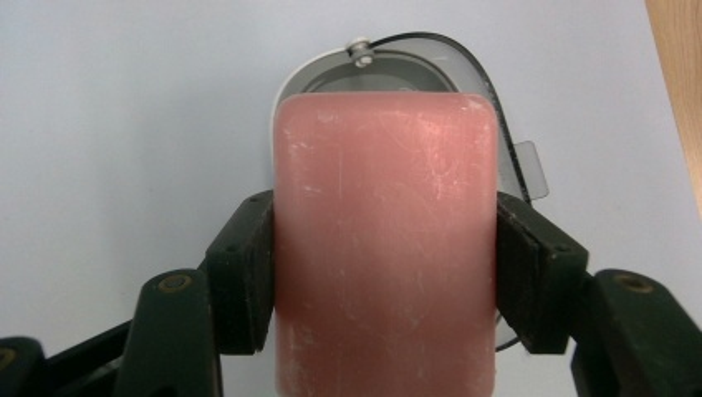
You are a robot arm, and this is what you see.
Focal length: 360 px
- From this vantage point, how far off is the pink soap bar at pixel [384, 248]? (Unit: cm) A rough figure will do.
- 8 cm
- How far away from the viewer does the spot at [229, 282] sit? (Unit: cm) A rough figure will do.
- 7 cm
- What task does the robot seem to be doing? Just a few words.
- Moving a pink bar at a container
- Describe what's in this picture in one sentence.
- Two dark gripper fingers hold a pink, rounded bar that looks like soap above a grey container with a clear lid on a white surface.
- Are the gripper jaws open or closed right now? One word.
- Closed
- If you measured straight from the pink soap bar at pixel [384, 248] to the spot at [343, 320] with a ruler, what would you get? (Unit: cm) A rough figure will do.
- 2 cm
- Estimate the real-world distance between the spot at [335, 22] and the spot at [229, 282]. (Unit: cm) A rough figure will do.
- 16 cm
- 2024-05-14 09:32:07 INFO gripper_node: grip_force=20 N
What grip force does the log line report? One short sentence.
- The log reports a grip force of 20 N.
